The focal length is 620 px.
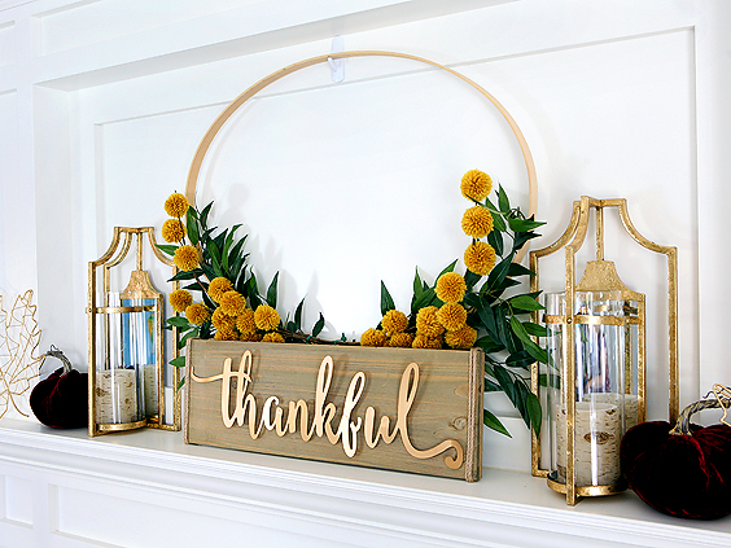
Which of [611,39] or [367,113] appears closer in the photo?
[611,39]

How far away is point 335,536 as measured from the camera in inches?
42.5

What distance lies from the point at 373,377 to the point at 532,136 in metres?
0.49

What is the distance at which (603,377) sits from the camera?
889 millimetres

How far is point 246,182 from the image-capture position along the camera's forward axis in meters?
1.31

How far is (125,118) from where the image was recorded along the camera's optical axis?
1.46 metres

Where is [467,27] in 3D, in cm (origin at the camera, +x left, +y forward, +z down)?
(-18, 109, -43)

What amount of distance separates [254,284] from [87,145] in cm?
63

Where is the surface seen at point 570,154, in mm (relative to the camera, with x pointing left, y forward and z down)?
(-339, 1015, -197)

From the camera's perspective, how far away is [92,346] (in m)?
1.30

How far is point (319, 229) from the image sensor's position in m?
1.23

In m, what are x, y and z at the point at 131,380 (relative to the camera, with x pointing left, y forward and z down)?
(0.50, 1.34, 0.23)

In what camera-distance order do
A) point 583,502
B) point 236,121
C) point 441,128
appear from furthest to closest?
point 236,121, point 441,128, point 583,502

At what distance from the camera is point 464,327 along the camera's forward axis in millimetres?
1005

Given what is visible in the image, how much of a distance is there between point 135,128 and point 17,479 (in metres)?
0.90

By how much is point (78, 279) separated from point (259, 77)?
695 millimetres

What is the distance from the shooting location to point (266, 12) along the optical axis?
46.5 inches

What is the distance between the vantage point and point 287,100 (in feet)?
4.15

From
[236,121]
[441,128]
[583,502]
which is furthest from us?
[236,121]

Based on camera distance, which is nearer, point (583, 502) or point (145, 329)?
point (583, 502)

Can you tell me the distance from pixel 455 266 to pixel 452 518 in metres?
0.42

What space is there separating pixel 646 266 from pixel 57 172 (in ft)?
4.33

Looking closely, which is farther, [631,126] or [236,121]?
[236,121]
